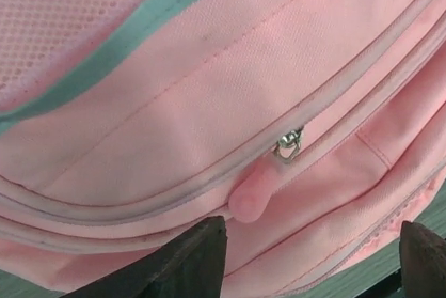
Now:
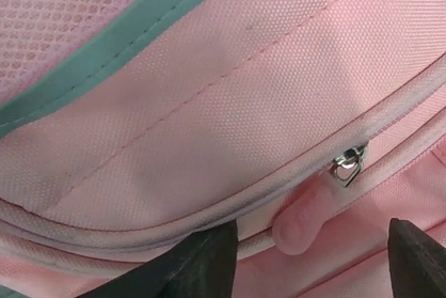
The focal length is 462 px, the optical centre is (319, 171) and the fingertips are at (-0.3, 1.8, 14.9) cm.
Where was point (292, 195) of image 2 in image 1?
[244, 173]
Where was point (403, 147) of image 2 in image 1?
[333, 131]
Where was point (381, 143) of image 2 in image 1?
[314, 128]
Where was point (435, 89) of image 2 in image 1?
[355, 81]
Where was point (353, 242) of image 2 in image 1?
[297, 211]
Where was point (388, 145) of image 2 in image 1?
[321, 129]
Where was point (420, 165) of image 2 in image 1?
[347, 145]
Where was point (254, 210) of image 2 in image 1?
[215, 187]
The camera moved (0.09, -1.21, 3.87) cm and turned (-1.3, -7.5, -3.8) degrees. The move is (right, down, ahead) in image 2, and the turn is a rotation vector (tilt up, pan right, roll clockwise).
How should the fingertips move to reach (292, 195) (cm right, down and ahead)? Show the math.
In image 1: (244, 173)
Lens distortion: small
Corrected for the turn = (244, 173) rotated by (1.3, 7.5, 3.8) degrees = (305, 160)
Disparity in y = 160 − 195 = -35 px
Pixels from centre = 160 − 171 = -11 px
Depth = (focal length × move down − pixels from centre × move ahead) / disparity = (462 × (-1.21) − (-11) × 3.87) / (-35) = (-559.02 − (-42.57)) / (-35) = -516.45 / (-35) = 14.8 cm
Right of the camera = (x − centre x) × depth / focal length = (292 − 319) × 14.8 / 462 = -0.9 cm
Down from the camera = (y − centre y) × depth / focal length = (195 − 171) × 14.8 / 462 = 0.8 cm
Offset = (right, down, depth) − fingertips = (-0.9, 0.8, 14.8) − (-0.3, 1.8, 14.9) = (-0.6, -1.0, -0.1) cm
If I closed now, would that point be between the fingertips? maybe
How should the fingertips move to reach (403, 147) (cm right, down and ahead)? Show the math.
In image 1: (333, 131)
Lens distortion: small
Corrected for the turn = (333, 131) rotated by (1.3, 7.5, 3.8) degrees = (397, 123)
Disparity in y = 123 − 147 = -24 px
Pixels from centre = 123 − 171 = -48 px
Depth = (focal length × move down − pixels from centre × move ahead) / disparity = (462 × (-1.21) − (-48) × 3.87) / (-24) = (-559.02 − (-185.76)) / (-24) = -373.26 / (-24) = 15.6 cm
Right of the camera = (x − centre x) × depth / focal length = (403 − 319) × 15.6 / 462 = 2.8 cm
Down from the camera = (y − centre y) × depth / focal length = (147 − 171) × 15.6 / 462 = -0.8 cm
Offset = (right, down, depth) − fingertips = (2.8, -0.8, 15.6) − (-0.3, 1.8, 14.9) = (3.1, -2.6, 0.7) cm
If I closed now, would that point be between the fingertips? no
